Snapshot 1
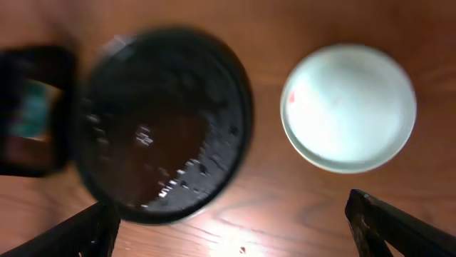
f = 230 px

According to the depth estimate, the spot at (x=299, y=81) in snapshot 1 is 373 mm from the camera.
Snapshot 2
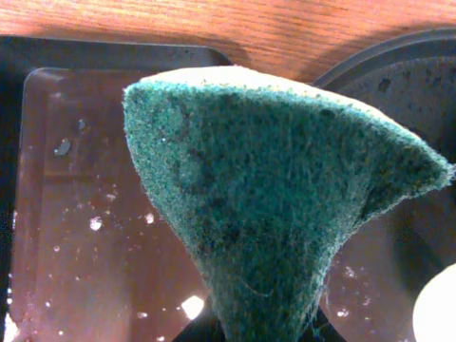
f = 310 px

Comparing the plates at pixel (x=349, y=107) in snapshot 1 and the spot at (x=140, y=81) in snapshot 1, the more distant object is the spot at (x=140, y=81) in snapshot 1.
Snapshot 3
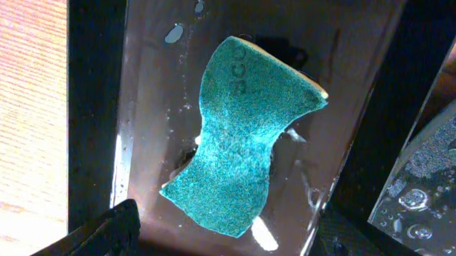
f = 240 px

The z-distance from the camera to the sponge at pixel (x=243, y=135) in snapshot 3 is 142 mm.
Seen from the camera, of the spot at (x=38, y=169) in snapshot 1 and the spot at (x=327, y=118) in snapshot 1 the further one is the spot at (x=38, y=169) in snapshot 1.
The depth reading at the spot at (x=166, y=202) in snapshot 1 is 419 mm.
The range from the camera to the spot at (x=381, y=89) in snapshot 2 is 244 mm.
